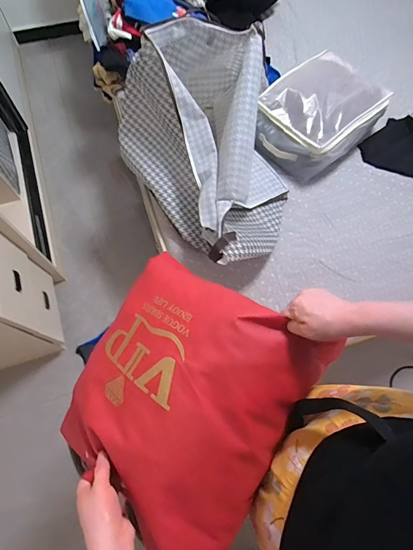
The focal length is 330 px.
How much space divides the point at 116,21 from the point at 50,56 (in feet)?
3.993

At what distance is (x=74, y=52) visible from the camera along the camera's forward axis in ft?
6.638

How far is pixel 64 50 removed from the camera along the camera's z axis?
2048 millimetres

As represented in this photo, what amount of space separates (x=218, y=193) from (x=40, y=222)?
1078 mm

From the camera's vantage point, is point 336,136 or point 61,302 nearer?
point 336,136

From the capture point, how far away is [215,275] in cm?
103.8

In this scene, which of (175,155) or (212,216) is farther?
(175,155)

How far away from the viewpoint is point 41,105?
2.064 meters

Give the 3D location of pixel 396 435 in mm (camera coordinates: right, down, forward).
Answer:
(227, 192, 390)

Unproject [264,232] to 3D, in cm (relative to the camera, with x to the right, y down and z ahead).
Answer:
(18.4, -13.4, 103.4)

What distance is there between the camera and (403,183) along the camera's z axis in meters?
1.200

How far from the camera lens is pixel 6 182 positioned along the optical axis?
1.465m

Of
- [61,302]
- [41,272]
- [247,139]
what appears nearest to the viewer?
[247,139]

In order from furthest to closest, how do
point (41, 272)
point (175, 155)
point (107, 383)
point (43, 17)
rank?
point (43, 17) > point (41, 272) > point (175, 155) > point (107, 383)

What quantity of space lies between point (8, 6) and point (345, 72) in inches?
81.07

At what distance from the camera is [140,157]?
41.56 inches

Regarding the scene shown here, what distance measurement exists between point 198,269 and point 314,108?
661mm

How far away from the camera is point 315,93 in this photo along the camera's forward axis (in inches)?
43.00

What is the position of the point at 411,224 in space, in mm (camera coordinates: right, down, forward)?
(718, -178, 1142)

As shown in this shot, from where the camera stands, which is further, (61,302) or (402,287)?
(61,302)

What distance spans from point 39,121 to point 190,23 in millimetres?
1603

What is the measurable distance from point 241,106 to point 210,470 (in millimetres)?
816

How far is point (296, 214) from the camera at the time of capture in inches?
45.02
